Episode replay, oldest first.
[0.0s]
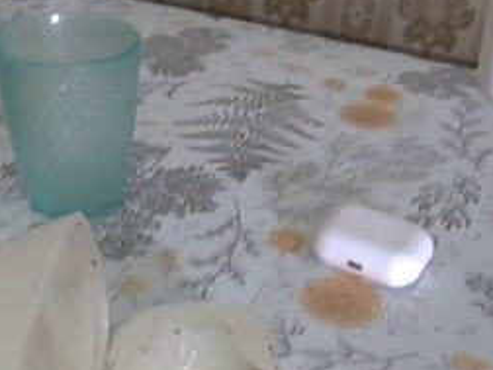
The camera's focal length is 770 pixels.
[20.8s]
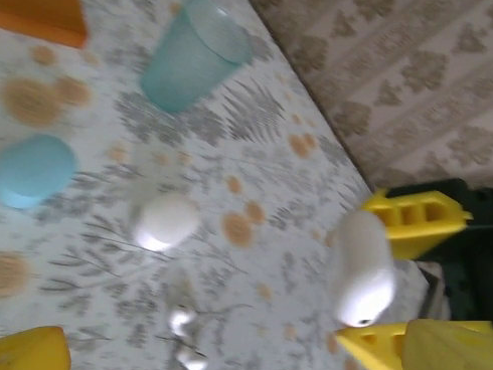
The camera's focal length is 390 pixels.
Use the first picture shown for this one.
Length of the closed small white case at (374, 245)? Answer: 56 millimeters
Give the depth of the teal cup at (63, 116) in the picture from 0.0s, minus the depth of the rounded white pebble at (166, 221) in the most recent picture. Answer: 64 millimeters
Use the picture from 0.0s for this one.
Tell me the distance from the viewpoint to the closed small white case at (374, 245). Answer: 386 millimeters
